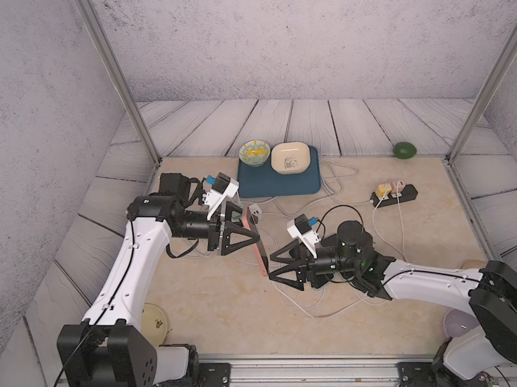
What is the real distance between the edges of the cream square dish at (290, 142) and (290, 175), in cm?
13.8
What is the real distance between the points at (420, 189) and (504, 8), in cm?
58.1
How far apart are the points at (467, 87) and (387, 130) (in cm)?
28.7
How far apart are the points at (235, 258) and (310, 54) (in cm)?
66.6
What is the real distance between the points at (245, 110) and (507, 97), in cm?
84.0
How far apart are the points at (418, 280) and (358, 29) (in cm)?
70.8
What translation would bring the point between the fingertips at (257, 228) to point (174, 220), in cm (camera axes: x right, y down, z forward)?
-13.9, -2.9, -10.5
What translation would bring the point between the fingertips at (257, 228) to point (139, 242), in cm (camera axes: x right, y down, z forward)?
-16.9, -0.4, -17.4
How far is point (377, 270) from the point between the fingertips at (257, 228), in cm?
26.3
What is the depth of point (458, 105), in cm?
109.3
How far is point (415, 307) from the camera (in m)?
0.866
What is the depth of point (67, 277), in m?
0.773
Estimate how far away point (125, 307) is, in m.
0.423
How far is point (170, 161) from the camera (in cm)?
123.6
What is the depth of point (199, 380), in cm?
73.6
